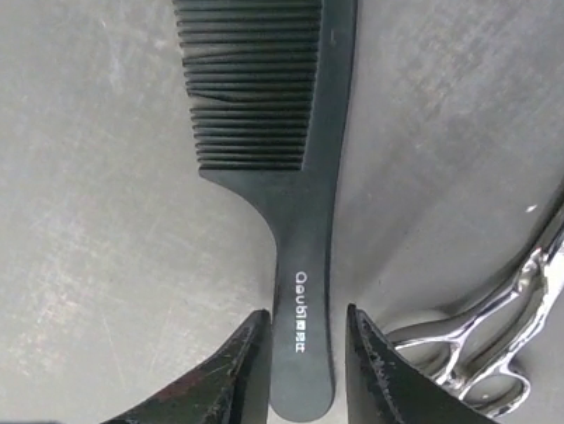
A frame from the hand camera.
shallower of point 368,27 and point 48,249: Point 368,27
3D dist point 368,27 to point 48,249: 9.8 cm
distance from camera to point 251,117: 12.4 cm
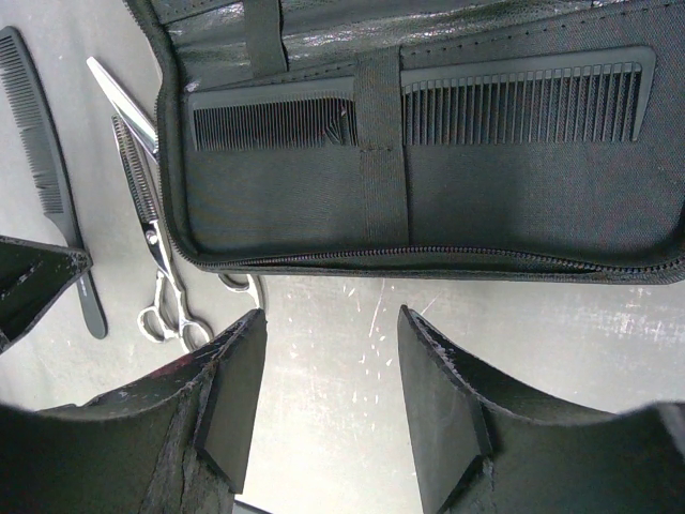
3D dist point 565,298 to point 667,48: 9.1 cm
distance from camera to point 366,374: 22.2 cm
